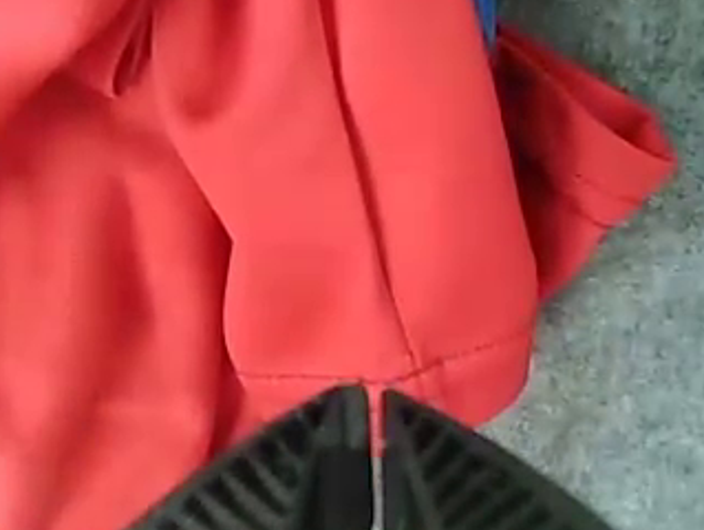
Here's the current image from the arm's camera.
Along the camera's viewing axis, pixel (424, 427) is 12.3 cm out.
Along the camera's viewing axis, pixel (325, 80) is 16.3 cm out.
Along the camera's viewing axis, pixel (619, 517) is 22.3 cm out.
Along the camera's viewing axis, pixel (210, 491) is 10.9 cm out.
